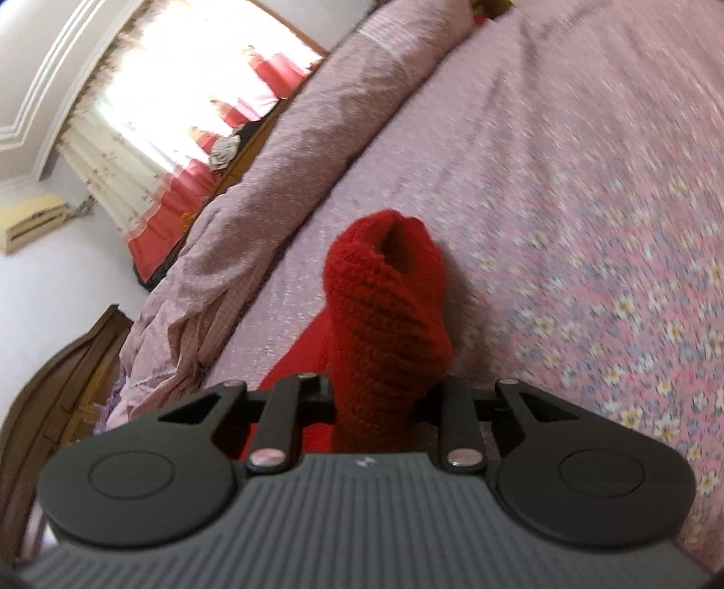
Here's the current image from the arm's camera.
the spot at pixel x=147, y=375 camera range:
65.9cm
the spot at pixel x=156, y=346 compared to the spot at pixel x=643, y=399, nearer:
the spot at pixel x=643, y=399
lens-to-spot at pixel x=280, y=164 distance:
59.1cm
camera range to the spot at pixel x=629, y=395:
9.7cm
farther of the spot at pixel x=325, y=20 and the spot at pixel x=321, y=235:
the spot at pixel x=325, y=20
